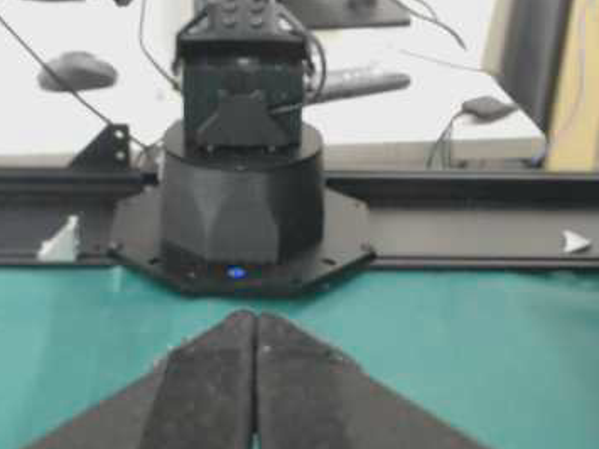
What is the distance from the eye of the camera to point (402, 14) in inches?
59.82

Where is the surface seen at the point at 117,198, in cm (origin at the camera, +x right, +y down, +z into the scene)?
(-15.3, -2.2, 92.0)

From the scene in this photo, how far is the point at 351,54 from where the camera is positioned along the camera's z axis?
136.8 centimetres

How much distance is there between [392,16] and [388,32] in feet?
0.192

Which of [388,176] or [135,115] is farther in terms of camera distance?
[135,115]

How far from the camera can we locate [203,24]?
2.439 feet

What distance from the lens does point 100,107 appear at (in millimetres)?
1148

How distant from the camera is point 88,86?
120.9 centimetres

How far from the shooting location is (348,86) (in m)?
1.242

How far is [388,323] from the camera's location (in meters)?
0.752

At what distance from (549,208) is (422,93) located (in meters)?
0.355

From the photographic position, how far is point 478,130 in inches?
46.03

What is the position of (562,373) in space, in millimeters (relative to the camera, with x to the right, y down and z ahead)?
(168, 96, 703)

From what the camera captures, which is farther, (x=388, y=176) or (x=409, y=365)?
(x=388, y=176)

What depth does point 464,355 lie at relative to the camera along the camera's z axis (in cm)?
71.7

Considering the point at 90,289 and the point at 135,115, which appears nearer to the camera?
the point at 90,289

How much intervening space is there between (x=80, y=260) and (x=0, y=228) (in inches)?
3.68

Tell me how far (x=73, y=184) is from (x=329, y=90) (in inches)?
15.69

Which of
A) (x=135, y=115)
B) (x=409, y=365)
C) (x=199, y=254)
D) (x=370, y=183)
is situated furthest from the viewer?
(x=135, y=115)

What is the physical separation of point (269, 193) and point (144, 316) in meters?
0.121

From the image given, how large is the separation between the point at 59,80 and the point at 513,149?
0.476 metres

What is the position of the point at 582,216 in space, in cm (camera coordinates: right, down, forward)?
(23.5, -0.6, 92.2)

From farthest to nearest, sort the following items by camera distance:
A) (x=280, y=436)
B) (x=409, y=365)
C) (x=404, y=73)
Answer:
(x=404, y=73) → (x=409, y=365) → (x=280, y=436)
